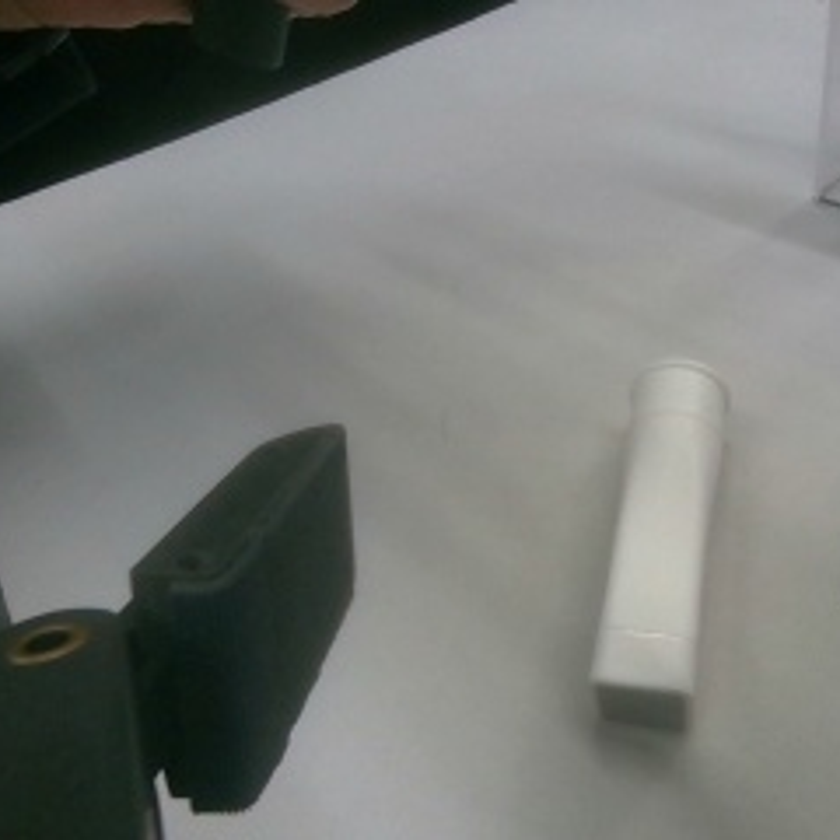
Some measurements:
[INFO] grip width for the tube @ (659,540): 1.9 centimeters
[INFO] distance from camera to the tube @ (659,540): 16.2 centimeters
